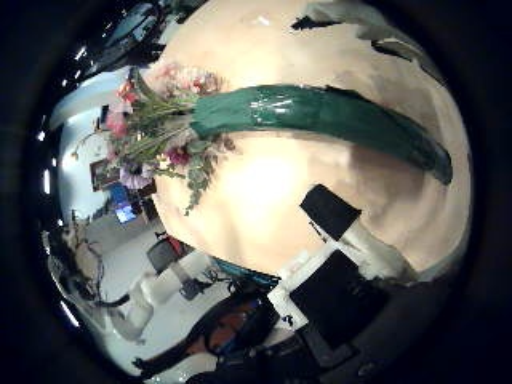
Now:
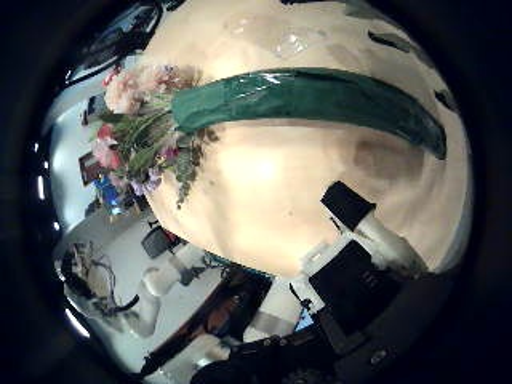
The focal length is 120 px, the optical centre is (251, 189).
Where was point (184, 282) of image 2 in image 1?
[187, 295]
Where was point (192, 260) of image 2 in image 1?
[197, 269]
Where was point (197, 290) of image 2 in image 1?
[200, 305]
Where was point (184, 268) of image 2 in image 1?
[187, 277]
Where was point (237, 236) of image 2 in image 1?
[252, 229]
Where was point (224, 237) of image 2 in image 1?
[235, 234]
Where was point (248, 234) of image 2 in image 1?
[267, 223]
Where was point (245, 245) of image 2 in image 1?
[261, 242]
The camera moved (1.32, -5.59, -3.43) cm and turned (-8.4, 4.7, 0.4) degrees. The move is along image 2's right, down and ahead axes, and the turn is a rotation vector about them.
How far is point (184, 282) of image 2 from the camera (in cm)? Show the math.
Match in image 1: (187, 295)
Lens distortion: too large to triangulate
Depth by eye ≈ 116.5 cm
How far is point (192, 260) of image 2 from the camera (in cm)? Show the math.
Match in image 1: (197, 269)
Lens distortion: too large to triangulate
Depth by eye ≈ 45.9 cm
